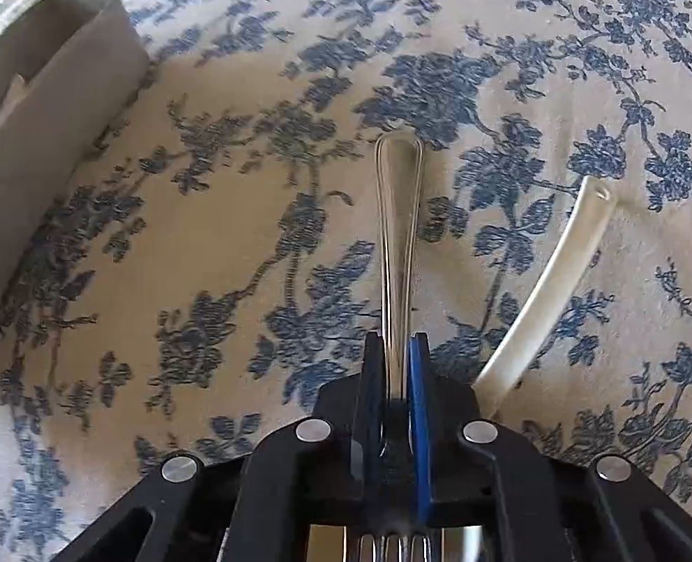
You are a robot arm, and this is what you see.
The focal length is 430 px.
[INFO] the spot at column 499, row 229 camera distance: 14 centimeters
[INFO] nearer item, the spot at column 590, row 477 vs the spot at column 457, row 81: The spot at column 590, row 477
[INFO] viewer distance to the spot at column 623, row 186: 14 centimeters
[INFO] depth at the spot at column 261, row 118: 18 centimeters
